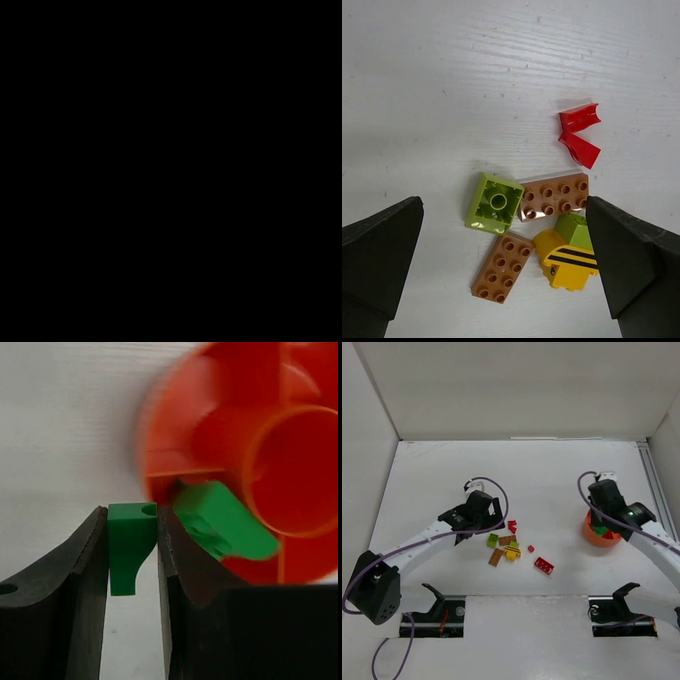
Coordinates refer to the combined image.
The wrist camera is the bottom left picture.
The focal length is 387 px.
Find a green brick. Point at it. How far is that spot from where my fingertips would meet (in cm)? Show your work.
Where the fingertips would meet: pixel (134, 514), depth ≈ 14.9 cm
Green brick: pixel (129, 554), depth ≈ 14.3 cm
Ahead = object depth - fingertip depth = 14.3 - 14.9 = -0.6 cm
Right of the fingertips ≈ -0.2 cm
Down from the fingertips ≈ 1.4 cm
Distance = √(ahead² + right² + down²) = √((-0.6)² + (-0.2)² + 1.4²) = 1.5 cm
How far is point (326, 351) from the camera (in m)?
0.209
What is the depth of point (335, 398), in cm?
24.1
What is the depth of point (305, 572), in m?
0.219
